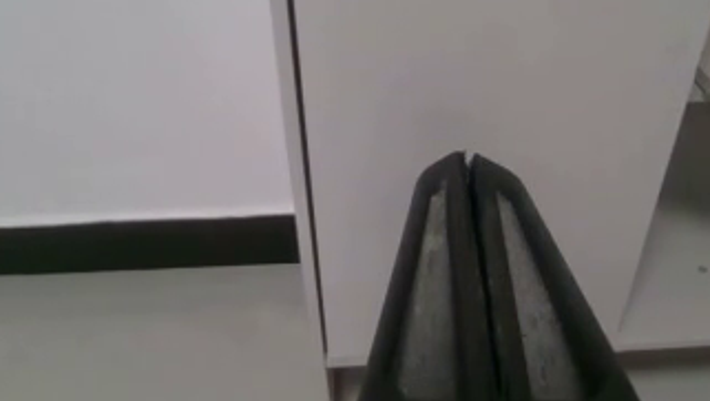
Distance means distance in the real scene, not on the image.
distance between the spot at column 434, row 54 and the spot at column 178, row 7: 353 millimeters
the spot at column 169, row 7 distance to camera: 670 millimeters
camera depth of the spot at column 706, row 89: 498 millimeters
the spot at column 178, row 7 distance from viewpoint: 670 millimeters
